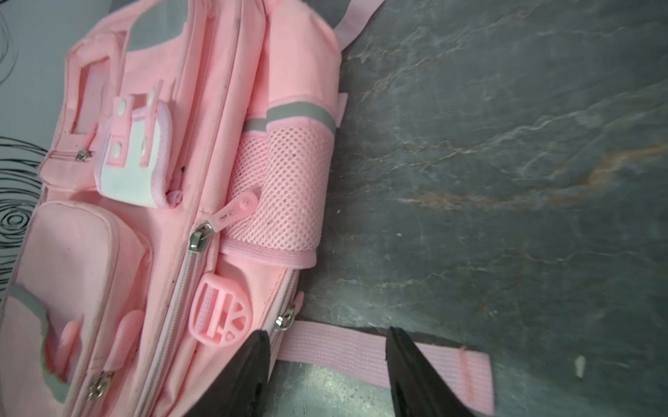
- If the pink buckle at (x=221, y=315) were slid right in the camera's view with the gripper held still, would the two get closer?
- Yes
- If the gripper swept sideways toward the pink buckle, which of its sides, left or right, would the gripper reach last, as seen from the camera?
- Left
